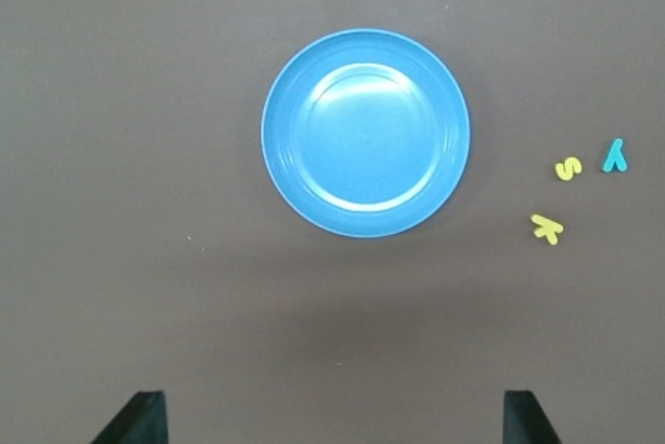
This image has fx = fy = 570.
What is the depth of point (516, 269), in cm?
58.0
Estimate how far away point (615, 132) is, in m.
0.562
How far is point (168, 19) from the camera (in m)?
0.553
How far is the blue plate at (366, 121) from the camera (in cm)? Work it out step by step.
Physical span ≈ 19.7 cm
Opposite edges: (261, 133), (469, 133)
Apparent span = 469 - 261 = 208 px
Distance from the camera = focal length · physical span / apparent span = 570 · 19.7 / 208 = 54.0 cm
